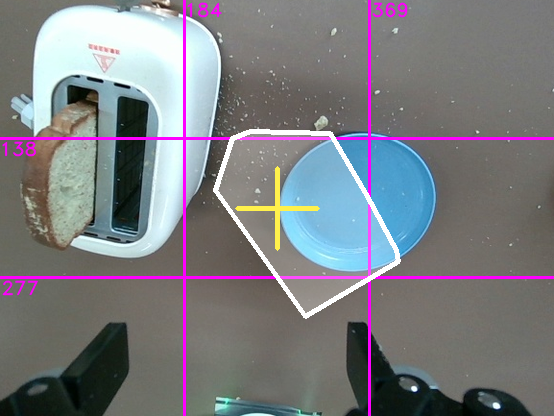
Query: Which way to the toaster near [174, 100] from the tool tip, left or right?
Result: Left
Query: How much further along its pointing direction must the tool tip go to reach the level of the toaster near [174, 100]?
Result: Approx. 14.5 cm
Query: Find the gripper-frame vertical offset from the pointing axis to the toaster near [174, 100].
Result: Up by 12.2 cm
